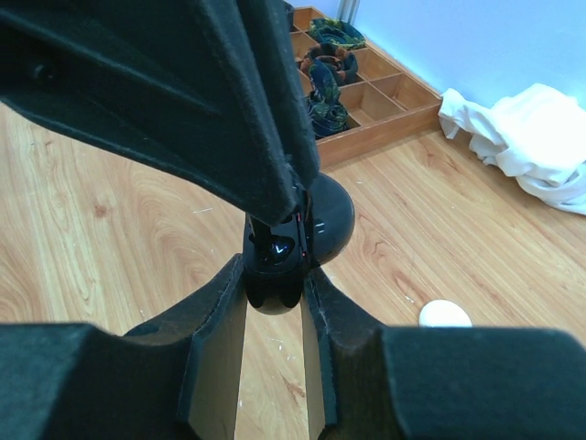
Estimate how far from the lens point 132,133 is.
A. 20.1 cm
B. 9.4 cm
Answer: B
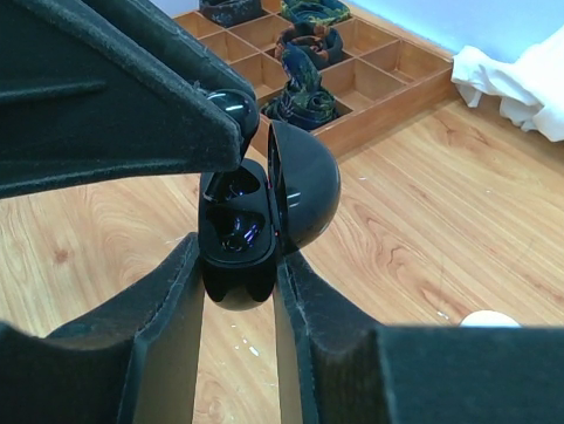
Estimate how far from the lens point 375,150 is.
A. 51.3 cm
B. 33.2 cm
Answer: A
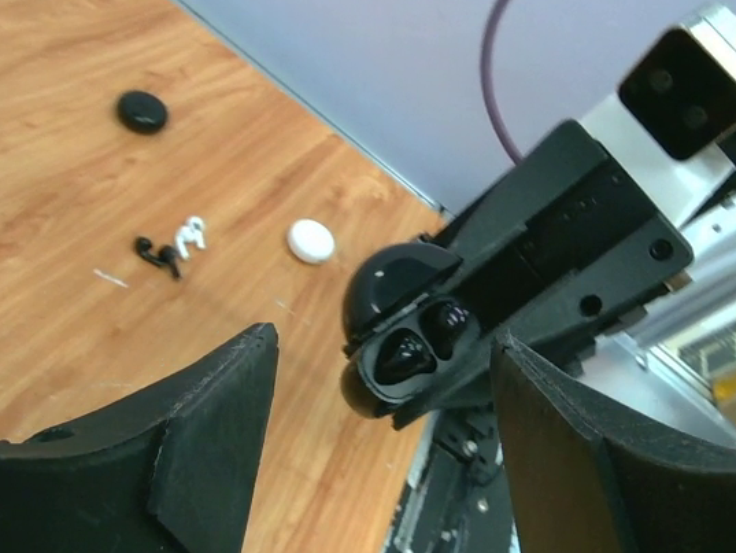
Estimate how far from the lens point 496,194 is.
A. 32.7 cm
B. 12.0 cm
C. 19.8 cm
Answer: C
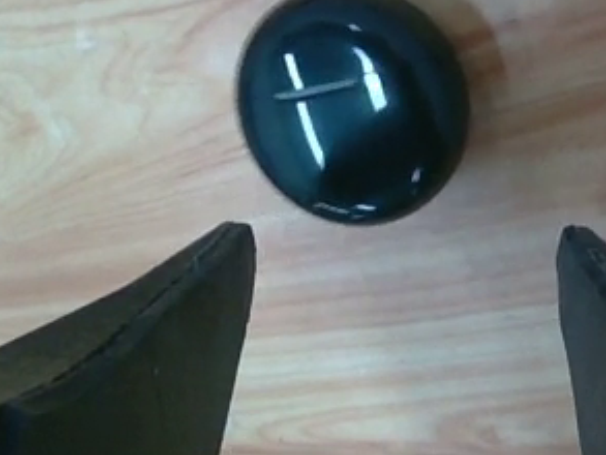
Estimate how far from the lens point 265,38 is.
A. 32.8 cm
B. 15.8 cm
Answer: B
